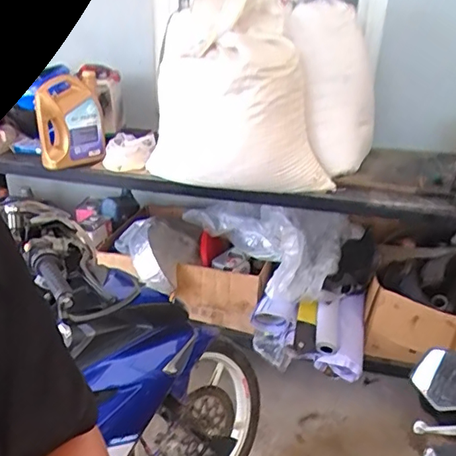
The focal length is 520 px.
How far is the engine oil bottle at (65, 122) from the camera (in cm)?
181.0
